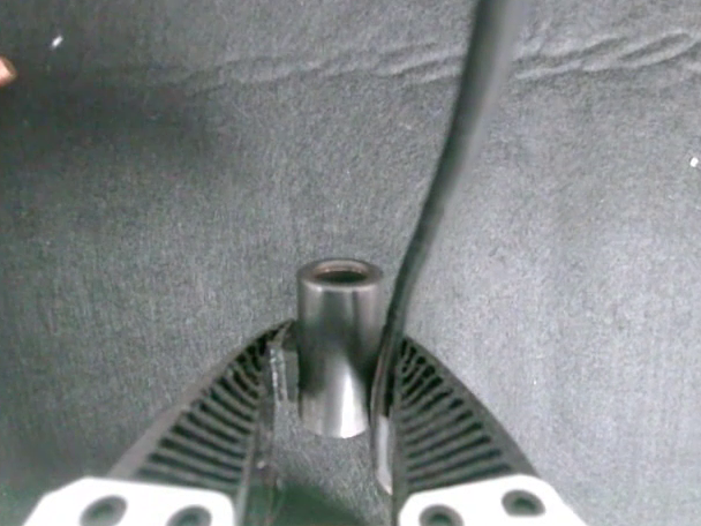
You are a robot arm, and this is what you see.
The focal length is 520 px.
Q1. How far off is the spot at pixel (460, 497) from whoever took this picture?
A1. 7.9 centimeters

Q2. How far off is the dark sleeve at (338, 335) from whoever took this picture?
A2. 11.3 centimeters

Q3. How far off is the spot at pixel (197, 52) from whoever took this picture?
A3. 21.2 centimeters

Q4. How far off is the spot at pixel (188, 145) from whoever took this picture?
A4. 22.0 centimeters

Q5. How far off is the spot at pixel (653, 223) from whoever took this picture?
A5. 22.3 centimeters

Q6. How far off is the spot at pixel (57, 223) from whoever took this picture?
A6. 22.9 centimeters

